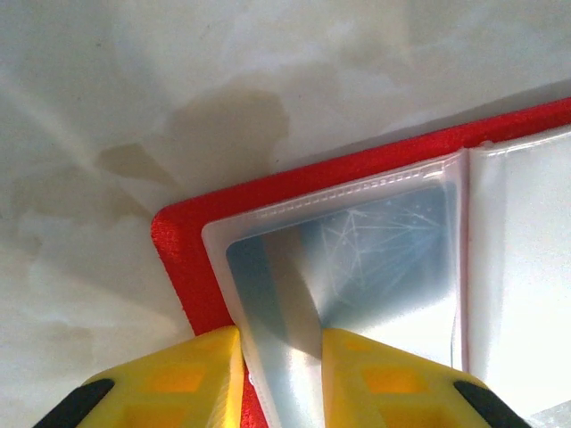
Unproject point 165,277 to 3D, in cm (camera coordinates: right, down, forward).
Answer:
(-2.8, 1.5, 8.5)

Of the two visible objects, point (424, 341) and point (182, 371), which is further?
point (424, 341)

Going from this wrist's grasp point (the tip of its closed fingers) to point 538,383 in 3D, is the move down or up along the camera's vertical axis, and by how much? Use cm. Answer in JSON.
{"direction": "down", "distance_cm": 2.6}

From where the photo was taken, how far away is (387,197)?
0.084m

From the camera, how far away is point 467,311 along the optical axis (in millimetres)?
104

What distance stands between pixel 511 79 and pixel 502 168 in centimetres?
2.1

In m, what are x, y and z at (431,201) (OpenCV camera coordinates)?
(0.038, -0.004, 0.087)

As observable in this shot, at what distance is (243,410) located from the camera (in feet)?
0.332

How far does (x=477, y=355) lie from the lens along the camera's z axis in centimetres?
11.0

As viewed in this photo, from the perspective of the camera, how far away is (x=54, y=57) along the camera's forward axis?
6.4cm

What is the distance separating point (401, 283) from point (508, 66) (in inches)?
2.30

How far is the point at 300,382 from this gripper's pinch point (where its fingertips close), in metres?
0.016

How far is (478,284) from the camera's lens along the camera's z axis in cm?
9.8

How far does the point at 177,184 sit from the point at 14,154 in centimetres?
3.2

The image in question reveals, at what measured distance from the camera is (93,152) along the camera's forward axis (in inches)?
2.81

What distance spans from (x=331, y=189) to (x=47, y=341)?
78 mm

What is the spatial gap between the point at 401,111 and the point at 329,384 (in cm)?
6.4

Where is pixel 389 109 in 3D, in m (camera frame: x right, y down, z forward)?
(0.025, -0.024, 0.079)

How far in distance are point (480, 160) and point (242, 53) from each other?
5.9 centimetres

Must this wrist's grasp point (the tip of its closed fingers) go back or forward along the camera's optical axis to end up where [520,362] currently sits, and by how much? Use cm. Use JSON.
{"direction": "forward", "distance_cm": 2.3}

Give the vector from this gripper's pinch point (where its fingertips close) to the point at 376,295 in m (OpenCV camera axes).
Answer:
(0.025, -0.013, 0.001)

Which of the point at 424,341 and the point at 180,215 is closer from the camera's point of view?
the point at 180,215

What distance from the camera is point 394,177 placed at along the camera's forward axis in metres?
0.083

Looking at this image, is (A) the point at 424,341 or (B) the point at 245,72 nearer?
(B) the point at 245,72

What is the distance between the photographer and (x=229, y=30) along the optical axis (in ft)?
0.221
